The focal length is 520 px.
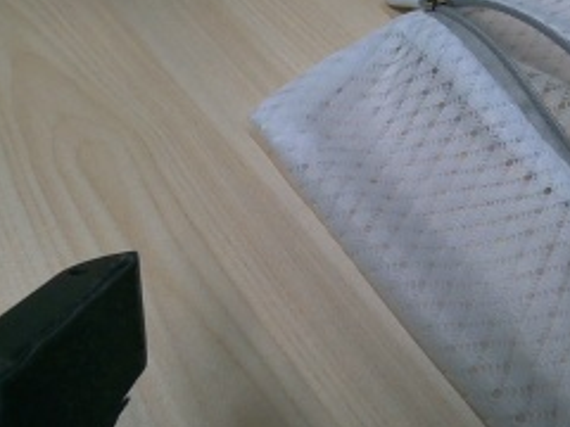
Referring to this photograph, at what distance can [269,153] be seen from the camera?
153mm

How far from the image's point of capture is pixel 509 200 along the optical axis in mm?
134

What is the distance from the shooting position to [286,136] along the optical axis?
0.151m

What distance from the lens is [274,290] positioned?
13.0cm

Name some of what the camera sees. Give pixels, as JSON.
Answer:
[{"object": "mesh bag", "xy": [564, 243]}]

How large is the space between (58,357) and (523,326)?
99mm

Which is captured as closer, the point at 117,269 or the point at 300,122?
the point at 117,269

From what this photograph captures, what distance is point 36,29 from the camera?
0.637 ft

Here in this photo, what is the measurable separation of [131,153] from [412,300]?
9.3 centimetres

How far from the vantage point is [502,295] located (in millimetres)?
121

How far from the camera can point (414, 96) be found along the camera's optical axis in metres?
0.154

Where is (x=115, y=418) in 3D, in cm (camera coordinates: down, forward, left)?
(3.0, 7.6, 2.5)

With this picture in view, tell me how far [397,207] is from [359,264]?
0.064 feet

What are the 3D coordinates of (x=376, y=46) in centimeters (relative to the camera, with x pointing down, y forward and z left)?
(-5.4, 16.5, -3.0)

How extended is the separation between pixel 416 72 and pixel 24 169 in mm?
121

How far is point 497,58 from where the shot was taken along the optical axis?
0.146 m

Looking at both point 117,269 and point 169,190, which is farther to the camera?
point 169,190

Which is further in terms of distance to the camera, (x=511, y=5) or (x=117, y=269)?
(x=511, y=5)
